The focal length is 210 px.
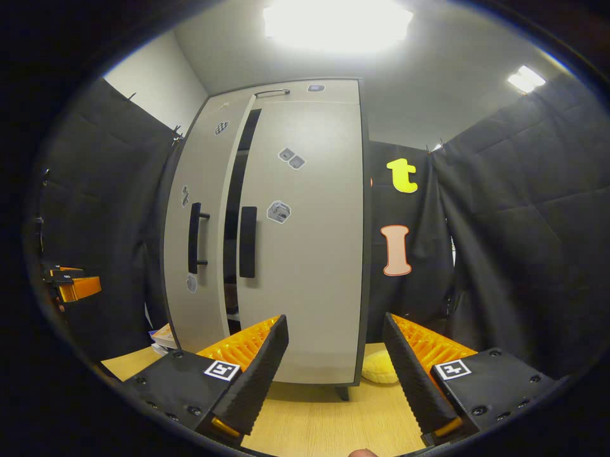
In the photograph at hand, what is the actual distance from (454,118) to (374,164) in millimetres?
789

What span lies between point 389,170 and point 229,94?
1020 mm

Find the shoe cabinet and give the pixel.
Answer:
(284, 241)

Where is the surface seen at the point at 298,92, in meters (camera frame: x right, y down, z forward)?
(-0.038, -0.451, 0.470)

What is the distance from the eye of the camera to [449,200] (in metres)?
0.939

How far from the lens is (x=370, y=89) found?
118.9cm

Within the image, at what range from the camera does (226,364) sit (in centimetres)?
7.1

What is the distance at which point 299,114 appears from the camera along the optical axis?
43.6 centimetres

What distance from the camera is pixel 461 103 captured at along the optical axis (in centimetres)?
89.6

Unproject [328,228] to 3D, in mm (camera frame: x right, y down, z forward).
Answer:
(44, -1, 387)

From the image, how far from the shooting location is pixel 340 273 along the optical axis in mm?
377

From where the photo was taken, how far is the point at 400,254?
102.0 centimetres

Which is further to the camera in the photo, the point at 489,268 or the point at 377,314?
the point at 377,314

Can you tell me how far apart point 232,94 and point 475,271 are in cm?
127.7

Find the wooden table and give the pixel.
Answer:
(322, 424)

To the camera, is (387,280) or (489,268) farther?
(387,280)

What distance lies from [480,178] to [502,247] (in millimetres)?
399

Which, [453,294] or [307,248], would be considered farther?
[453,294]

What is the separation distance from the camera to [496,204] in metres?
0.573
